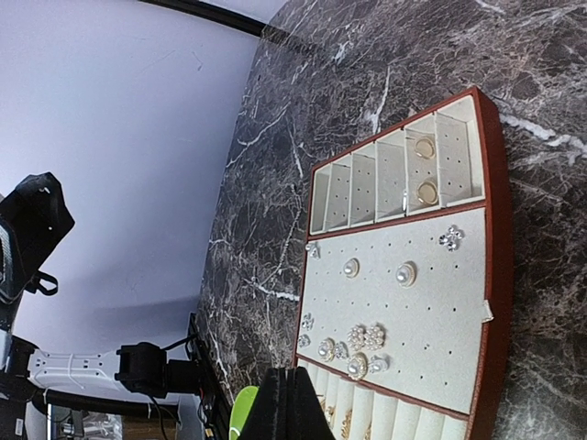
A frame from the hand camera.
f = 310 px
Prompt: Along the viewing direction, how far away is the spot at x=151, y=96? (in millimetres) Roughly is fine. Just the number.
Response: 623

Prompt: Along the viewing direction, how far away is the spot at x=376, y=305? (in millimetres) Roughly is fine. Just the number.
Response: 163

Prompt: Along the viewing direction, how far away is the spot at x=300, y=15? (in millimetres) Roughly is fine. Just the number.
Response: 439

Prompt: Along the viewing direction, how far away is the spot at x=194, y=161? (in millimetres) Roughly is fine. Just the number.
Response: 678

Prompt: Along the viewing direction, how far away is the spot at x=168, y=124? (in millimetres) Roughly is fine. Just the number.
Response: 645

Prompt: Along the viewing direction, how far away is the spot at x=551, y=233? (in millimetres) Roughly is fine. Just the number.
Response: 101

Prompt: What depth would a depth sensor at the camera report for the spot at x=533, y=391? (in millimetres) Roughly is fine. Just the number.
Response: 90

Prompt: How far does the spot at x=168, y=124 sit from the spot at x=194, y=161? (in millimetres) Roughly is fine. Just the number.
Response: 106

